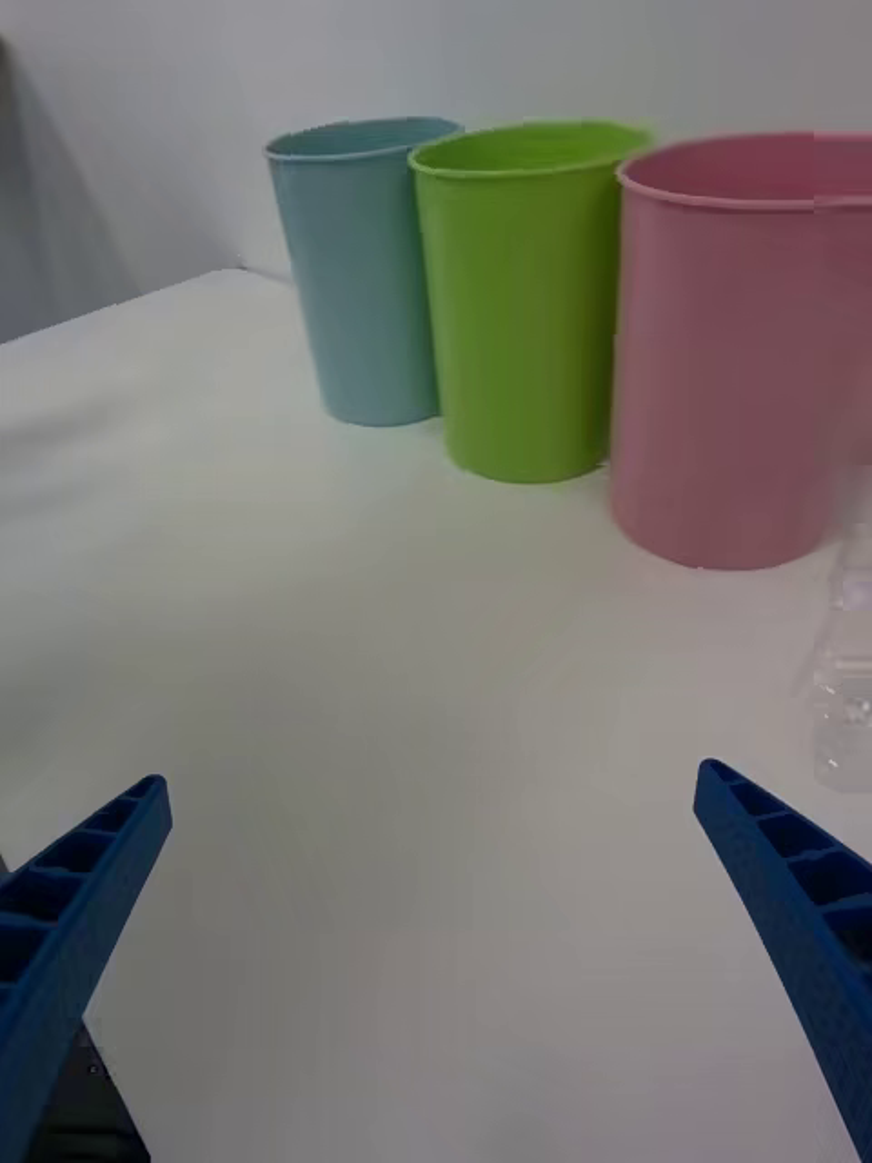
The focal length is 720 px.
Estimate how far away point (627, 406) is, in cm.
45.5
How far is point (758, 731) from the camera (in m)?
0.369
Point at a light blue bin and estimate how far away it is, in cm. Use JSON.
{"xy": [349, 220], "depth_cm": 54.1}
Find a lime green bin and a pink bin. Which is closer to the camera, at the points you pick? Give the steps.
Lime green bin: at (518, 251), depth: about 45.2 cm
Pink bin: at (743, 349), depth: about 37.4 cm
Compare the depths: 37.4 < 45.2
Answer: pink bin
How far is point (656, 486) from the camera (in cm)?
45.6
